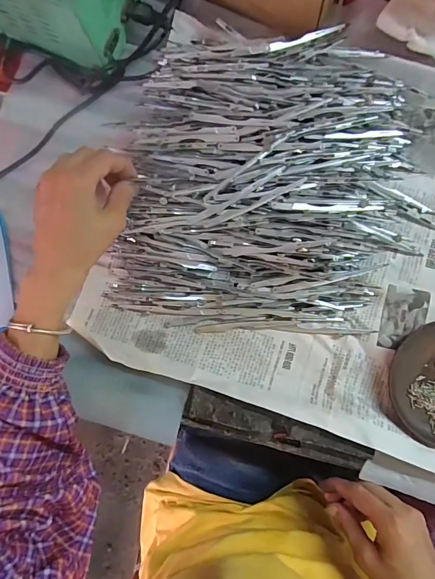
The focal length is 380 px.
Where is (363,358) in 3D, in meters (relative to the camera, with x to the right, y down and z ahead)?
(0.144, 0.069, 0.370)

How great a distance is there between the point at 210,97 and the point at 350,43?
0.523 feet

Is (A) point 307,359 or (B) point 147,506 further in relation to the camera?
(B) point 147,506

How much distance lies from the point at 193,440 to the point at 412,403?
0.248 m

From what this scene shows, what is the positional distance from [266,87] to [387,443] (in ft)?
1.158

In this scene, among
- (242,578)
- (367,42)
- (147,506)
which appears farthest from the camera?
(147,506)

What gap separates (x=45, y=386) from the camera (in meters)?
0.317

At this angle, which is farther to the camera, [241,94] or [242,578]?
[241,94]

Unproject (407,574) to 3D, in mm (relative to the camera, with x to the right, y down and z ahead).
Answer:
(156, 235, 302)

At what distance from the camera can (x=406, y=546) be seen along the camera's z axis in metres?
0.309

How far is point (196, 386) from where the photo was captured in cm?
36.8

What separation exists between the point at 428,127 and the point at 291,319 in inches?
9.52

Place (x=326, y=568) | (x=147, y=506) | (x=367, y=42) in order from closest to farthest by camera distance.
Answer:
(x=326, y=568)
(x=367, y=42)
(x=147, y=506)

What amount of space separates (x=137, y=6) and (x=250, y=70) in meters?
0.138

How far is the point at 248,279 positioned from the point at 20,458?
9.77 inches

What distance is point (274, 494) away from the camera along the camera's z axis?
433 mm

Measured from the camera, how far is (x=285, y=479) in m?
0.447

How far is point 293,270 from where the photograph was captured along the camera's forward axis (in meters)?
0.357

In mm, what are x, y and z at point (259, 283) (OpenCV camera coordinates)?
(42, -5, 374)

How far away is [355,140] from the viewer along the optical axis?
1.175ft

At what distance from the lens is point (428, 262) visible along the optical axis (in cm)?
37.0

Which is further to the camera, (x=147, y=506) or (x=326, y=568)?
(x=147, y=506)

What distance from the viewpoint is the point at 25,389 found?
305 mm
